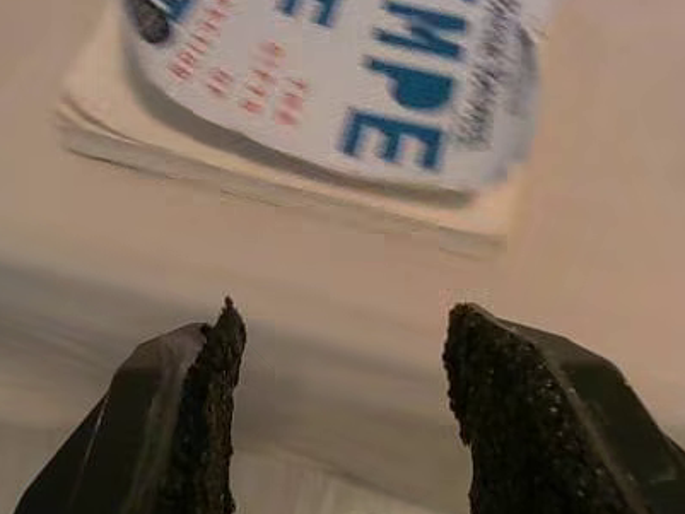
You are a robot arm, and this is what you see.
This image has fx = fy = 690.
Please tell me the depth of the spot at pixel (583, 356) as seen from the camera.
I'd say 85 millimetres.

Where along the depth axis is the spot at pixel (291, 257), counting from the camera?
The spot at pixel (291, 257) sits about 293 millimetres away.

How far back from the spot at pixel (523, 395) is the spot at pixel (16, 84) along the optical axis?
Something like 236 millimetres.

